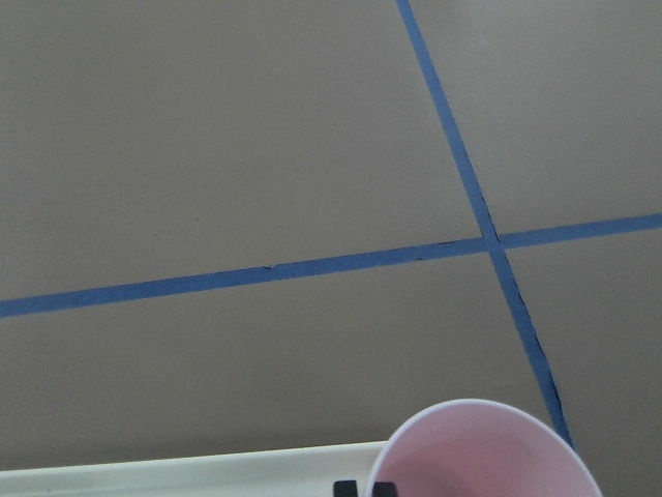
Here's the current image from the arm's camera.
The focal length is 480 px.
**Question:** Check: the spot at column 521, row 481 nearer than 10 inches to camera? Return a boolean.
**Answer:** True

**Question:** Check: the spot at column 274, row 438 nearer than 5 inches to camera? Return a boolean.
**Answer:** False

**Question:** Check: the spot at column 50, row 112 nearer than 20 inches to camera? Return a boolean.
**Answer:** True

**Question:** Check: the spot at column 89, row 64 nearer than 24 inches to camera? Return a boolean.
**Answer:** True

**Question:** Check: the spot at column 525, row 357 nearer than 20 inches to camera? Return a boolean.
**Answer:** True

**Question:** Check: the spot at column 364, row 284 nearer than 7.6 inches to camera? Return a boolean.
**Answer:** False

